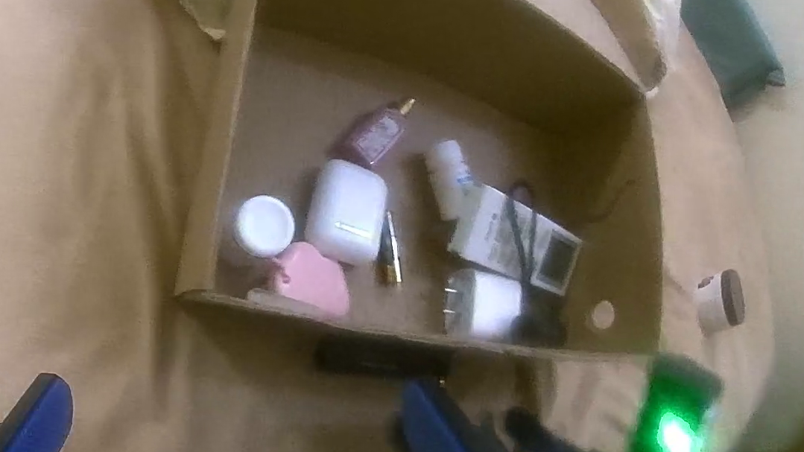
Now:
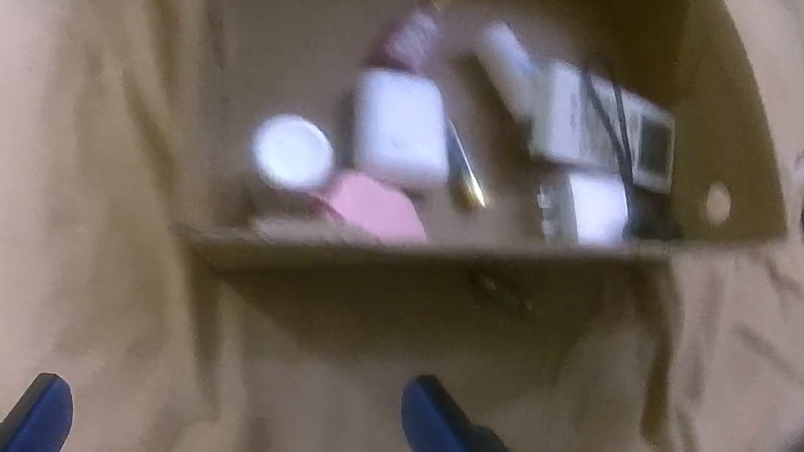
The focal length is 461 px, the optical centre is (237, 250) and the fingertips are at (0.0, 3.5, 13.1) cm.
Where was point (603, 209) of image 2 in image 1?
[499, 305]
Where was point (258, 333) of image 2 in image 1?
[204, 354]
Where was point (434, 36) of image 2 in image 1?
[394, 139]
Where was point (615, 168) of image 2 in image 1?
[516, 275]
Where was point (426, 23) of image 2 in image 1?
[390, 126]
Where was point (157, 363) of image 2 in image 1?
[119, 367]
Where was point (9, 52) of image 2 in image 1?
[23, 55]
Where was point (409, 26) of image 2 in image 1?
[375, 126]
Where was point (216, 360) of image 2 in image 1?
[169, 372]
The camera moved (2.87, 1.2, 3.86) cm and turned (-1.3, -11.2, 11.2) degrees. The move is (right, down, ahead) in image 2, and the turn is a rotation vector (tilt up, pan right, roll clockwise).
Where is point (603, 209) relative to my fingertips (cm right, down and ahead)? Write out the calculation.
In image 1: (499, 305)
Lens distortion: too large to triangulate
Depth ≈ 16.8 cm
Right of the camera ≈ 17.5 cm
Down from the camera ≈ -1.9 cm
From the fingertips = (right, down, depth) − fingertips = (17.5, -1.9, 16.8) − (0.0, 3.5, 13.1) = (17.5, -5.4, 3.7) cm
Between the fingers? no
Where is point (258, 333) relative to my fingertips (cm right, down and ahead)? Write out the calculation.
In image 1: (204, 354)
Lens distortion: small
Corrected for the turn = (204, 354) rotated by (1.3, 11.2, -11.2) degrees = (314, 340)
Disparity in x = 314 − 258 = 56 px
Pixels from centre = 314 − 237 = 77 px
Depth = (focal length × move right − pixels from centre × move ahead) / disparity = (461 × 2.87 − 77 × 3.86) / 56 = (1323.07 − 297.22) / 56 = 1025.85 / 56 = 18.3 cm
Right of the camera = (x − centre x) × depth / focal length = (258 − 237) × 18.3 / 461 = 0.8 cm
Down from the camera = (y − centre y) × depth / focal length = (333 − 250) × 18.3 / 461 = 3.3 cm
From the fingertips = (right, down, depth) − fingertips = (0.8, 3.3, 18.3) − (0.0, 3.5, 13.1) = (0.8, -0.2, 5.2) cm
Between the fingers? no
